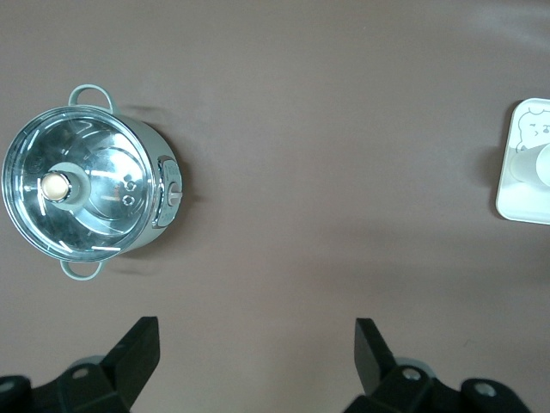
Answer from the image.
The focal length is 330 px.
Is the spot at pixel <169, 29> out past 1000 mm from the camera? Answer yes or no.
No.
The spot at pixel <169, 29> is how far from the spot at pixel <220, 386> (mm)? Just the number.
703
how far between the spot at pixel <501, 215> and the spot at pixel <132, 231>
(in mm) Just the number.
656
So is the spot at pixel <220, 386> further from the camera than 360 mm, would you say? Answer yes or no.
Yes.
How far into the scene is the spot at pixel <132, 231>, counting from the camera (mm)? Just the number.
522
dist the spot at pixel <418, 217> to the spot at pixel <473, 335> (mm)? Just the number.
262
